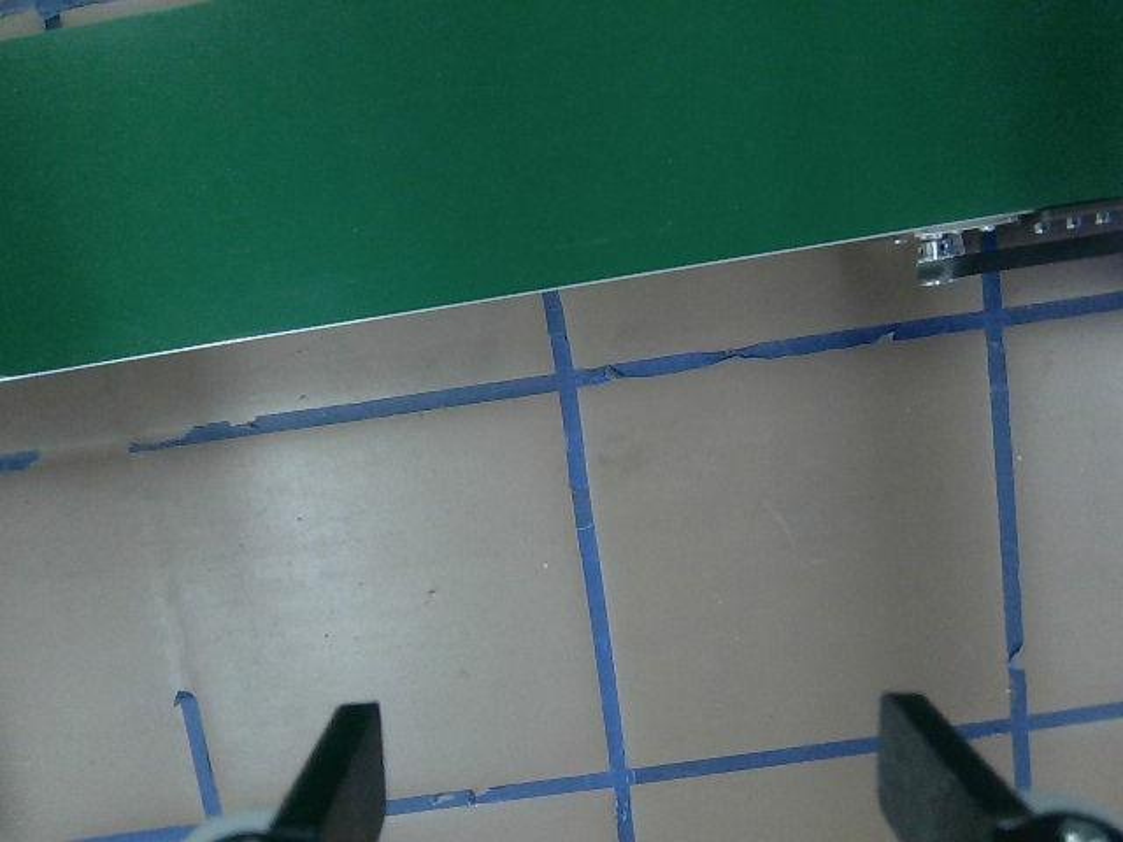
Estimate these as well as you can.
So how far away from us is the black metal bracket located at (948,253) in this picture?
39.1 cm or so.
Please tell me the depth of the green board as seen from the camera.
It's roughly 36.9 cm from the lens.
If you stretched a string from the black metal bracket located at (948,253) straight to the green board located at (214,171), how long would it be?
Roughly 34.5 cm in a straight line.
